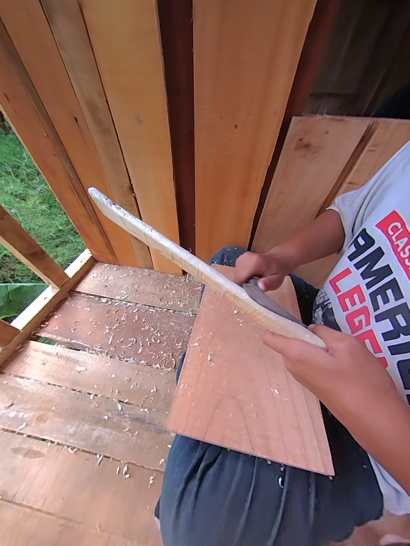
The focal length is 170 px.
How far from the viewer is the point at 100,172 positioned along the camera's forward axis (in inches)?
17.38

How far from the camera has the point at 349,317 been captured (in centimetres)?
28.5

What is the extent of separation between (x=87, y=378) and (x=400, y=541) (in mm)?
699

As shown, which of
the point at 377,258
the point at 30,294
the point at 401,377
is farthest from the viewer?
the point at 30,294

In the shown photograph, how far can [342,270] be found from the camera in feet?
0.996

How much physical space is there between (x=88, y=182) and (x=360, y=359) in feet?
2.109

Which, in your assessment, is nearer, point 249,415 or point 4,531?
point 249,415

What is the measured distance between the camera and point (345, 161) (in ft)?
1.150

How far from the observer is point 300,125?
31.9 centimetres

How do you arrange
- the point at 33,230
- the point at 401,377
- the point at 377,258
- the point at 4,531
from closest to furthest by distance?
the point at 401,377 < the point at 377,258 < the point at 4,531 < the point at 33,230

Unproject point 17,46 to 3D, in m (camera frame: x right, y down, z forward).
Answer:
(-0.326, -0.394, 0.299)

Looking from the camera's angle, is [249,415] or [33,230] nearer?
[249,415]

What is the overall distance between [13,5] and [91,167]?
0.742 feet

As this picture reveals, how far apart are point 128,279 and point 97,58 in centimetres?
55.6

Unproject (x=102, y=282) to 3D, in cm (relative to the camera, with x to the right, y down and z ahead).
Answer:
(-39.2, 3.4, 65.8)

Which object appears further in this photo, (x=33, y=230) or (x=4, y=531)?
(x=33, y=230)

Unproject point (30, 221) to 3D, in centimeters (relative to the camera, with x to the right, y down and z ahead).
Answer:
(-207.2, -61.4, 204.1)

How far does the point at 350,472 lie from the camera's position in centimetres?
24.7

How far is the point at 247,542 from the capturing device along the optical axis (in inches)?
7.22

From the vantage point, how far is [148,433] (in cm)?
39.3

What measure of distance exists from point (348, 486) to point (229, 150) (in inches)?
23.24

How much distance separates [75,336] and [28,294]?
1193mm

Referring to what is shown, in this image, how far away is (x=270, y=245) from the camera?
508 mm
